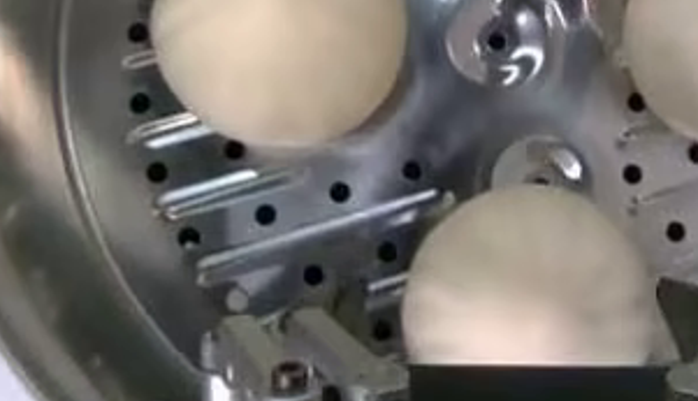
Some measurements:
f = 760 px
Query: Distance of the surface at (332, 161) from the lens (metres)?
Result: Around 0.253 m.
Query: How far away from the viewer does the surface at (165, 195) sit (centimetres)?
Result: It's roughly 25.6 cm from the lens.
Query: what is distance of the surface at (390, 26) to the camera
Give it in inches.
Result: About 9.0 in.
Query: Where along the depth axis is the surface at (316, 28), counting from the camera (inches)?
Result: 8.6 in or so.
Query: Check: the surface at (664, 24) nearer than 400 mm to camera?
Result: Yes
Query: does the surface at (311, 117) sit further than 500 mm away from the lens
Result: No
